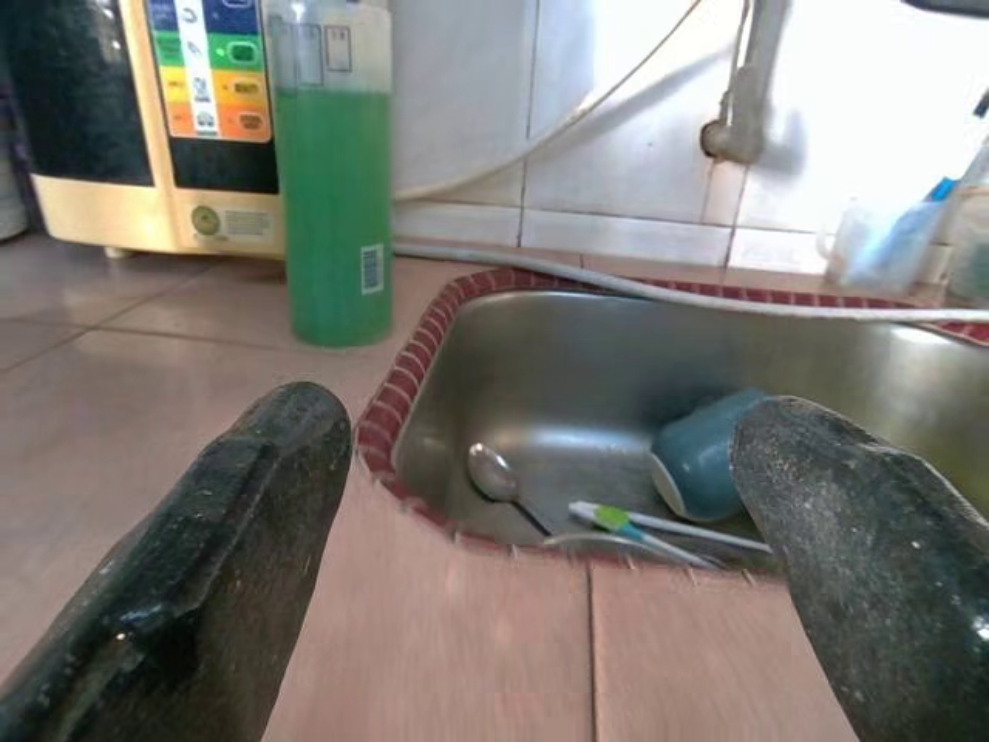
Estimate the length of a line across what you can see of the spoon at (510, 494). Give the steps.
True size ≈ 8.9 cm
Endpoints: (469, 453), (550, 534)
Size in pixels = √((550 − 469)² + (534 − 453)²) = 115 px
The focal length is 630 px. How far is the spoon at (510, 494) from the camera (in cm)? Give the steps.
Distance = focal length × true size / size in pixels = 630 × 8.9 / 115 = 48.8 cm
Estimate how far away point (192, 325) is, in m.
0.366
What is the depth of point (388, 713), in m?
0.154
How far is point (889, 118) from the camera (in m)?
0.510
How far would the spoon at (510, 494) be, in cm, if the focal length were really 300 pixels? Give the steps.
Distance = focal length × true size / size in pixels = 300 × 8.9 / 115 = 23.2 cm
